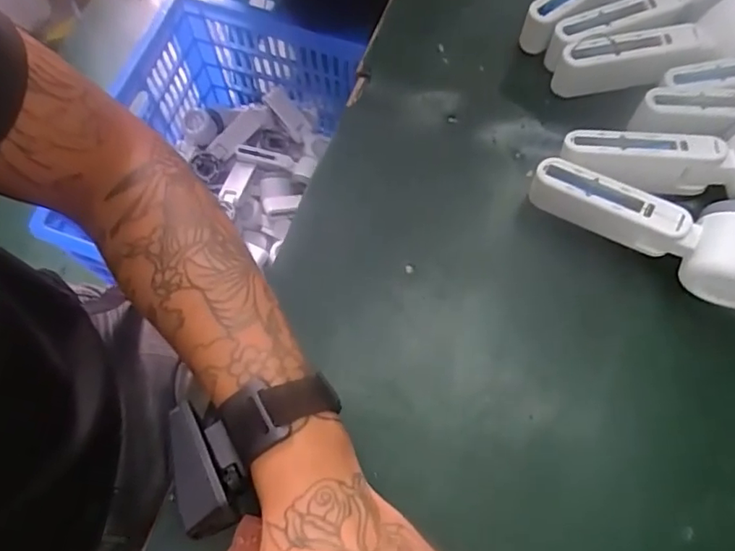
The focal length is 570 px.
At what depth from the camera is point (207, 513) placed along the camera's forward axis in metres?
0.293

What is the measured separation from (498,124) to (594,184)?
0.091m

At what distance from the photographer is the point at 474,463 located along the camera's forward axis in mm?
366

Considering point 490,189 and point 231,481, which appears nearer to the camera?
point 231,481

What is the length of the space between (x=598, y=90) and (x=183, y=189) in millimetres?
312

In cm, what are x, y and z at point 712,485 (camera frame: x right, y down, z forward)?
(21.5, 13.1, 36.0)

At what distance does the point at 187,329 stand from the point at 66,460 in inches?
6.61

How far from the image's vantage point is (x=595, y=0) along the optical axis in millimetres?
424

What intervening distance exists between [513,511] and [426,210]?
0.220 meters

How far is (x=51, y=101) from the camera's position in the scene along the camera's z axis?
30.0cm

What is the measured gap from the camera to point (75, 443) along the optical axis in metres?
0.410

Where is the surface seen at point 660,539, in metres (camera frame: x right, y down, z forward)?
(0.176, 0.160, 0.348)

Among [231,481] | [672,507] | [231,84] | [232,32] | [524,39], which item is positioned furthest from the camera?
[231,84]

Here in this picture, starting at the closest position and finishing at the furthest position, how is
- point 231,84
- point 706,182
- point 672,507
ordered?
point 672,507 < point 706,182 < point 231,84

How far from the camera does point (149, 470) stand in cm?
51.2

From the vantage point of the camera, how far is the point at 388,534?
0.286 meters

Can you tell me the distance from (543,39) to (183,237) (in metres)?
0.312

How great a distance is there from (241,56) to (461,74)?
0.588 meters

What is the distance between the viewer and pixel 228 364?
0.308 m

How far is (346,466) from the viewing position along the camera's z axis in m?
0.303

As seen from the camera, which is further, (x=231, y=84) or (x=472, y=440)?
(x=231, y=84)

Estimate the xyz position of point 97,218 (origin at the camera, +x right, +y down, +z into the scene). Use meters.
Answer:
(-0.161, -0.034, 0.336)
